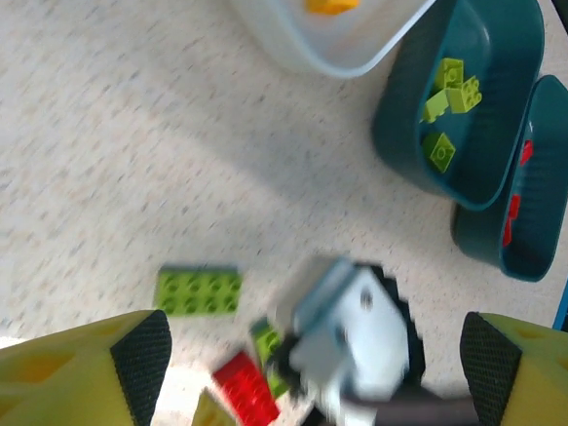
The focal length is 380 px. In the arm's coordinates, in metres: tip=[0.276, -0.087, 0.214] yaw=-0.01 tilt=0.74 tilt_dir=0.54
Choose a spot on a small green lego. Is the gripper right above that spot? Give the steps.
Small green lego: at (265, 337)
Where the gripper would land: (130, 214)
Offset right in the picture: about 0.097 m
Offset up in the picture: about -0.114 m
Picture right, in the arm's axes = (cos(yaw), sin(yaw)) = (cos(-0.01), sin(-0.01)) = (1.000, -0.010)
Picture up, in the arm's axes = (-sin(yaw), cos(yaw)) = (0.010, 1.000)
Move = offset right * picture right + offset up * picture up = 0.097 * (1.000, -0.010) + (-0.114) * (0.010, 1.000) = (0.096, -0.115) m
Target = tip + move = (0.276, -0.087) + (0.096, -0.115) = (0.372, -0.202) m
Length of the move = sqrt(0.096^2 + (-0.115)^2) = 0.150 m
Lined up (within 0.02 m)? 0.150 >= 0.02, so no
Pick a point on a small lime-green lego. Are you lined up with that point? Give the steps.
Small lime-green lego: at (438, 148)
Where the gripper would land: (130, 214)
Offset right in the picture: about 0.298 m
Offset up in the picture: about 0.045 m
Picture right, in the arm's axes = (cos(yaw), sin(yaw)) = (cos(-0.01), sin(-0.01)) = (1.000, -0.010)
Picture up, in the arm's axes = (-sin(yaw), cos(yaw)) = (0.010, 1.000)
Move = offset right * picture right + offset up * picture up = 0.298 * (1.000, -0.010) + 0.045 * (0.010, 1.000) = (0.298, 0.042) m
Target = tip + move = (0.276, -0.087) + (0.298, 0.042) = (0.574, -0.045) m
Length of the move = sqrt(0.298^2 + 0.042^2) = 0.301 m
Lined up (within 0.02 m)? 0.301 >= 0.02, so no
